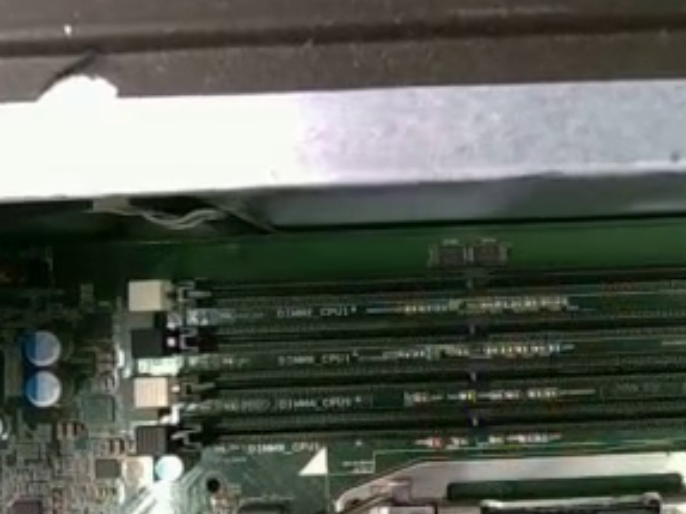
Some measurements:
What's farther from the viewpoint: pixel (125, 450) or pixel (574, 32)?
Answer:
pixel (125, 450)
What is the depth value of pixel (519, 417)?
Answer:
approximately 21.0 centimetres
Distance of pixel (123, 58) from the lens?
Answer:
approximately 6.8 centimetres
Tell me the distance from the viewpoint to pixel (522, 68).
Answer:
approximately 6.6 centimetres
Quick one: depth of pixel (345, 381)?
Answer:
approximately 21.3 centimetres
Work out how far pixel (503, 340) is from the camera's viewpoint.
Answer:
approximately 21.1 centimetres
